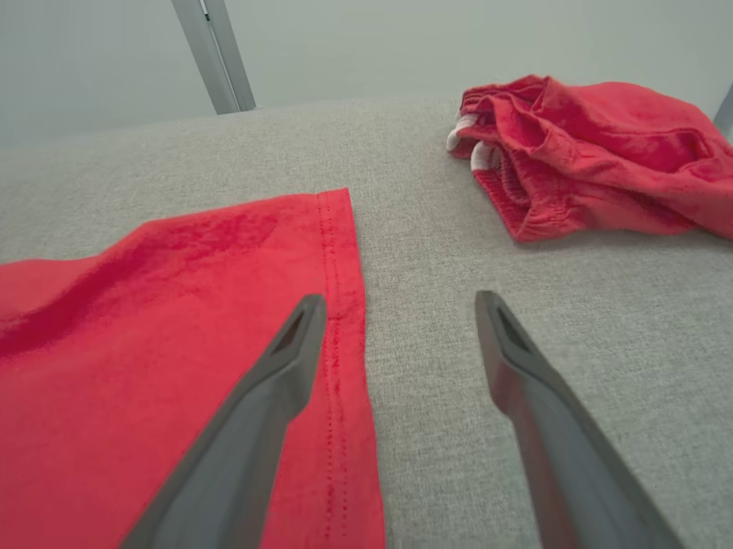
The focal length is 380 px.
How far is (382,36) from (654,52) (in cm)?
51.1

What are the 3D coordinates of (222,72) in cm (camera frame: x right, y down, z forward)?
(-24.5, -34.4, 64.4)

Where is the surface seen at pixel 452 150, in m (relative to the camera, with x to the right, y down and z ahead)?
(0.060, -0.087, 0.260)

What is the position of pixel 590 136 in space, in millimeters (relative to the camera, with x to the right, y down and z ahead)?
(105, -65, 169)

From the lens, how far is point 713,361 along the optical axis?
149 mm

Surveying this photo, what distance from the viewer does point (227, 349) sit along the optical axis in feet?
0.54

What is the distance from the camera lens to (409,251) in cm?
20.3

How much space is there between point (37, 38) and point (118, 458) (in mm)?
754

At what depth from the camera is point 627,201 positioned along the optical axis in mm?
174

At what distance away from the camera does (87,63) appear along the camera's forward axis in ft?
2.01

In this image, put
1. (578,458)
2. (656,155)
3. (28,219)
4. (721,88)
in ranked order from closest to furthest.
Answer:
(578,458) < (656,155) < (28,219) < (721,88)

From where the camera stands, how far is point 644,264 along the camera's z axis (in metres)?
0.18

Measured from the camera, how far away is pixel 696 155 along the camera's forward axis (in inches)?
6.80

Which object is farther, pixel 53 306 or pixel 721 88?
pixel 721 88

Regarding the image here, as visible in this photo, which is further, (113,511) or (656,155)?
(656,155)

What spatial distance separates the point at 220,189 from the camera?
0.847 ft

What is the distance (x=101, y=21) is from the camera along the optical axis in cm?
57.4

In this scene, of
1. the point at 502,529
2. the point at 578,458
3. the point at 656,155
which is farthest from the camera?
the point at 656,155

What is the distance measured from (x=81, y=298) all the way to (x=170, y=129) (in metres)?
0.24

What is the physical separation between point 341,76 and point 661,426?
2.252 feet

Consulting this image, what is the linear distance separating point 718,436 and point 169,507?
18.0cm

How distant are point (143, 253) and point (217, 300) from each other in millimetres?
44

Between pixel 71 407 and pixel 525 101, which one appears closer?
pixel 71 407
